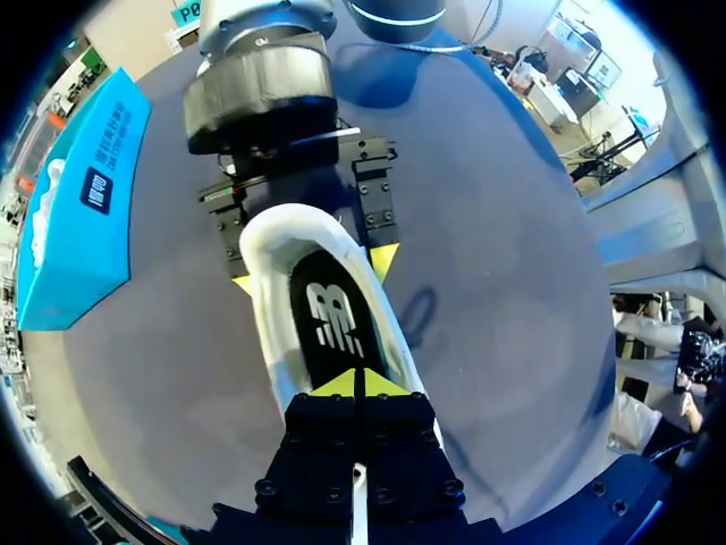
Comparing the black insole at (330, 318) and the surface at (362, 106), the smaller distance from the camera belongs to the black insole at (330, 318).
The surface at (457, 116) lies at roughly 0.244 metres from the camera.
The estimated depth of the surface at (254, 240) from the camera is 0.098 metres.
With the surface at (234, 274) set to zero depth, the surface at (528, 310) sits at 0.059 metres.
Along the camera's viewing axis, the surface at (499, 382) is 0.203 metres out.
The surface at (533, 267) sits 0.221 metres from the camera.
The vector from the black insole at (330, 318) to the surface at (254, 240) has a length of 0.084 metres.
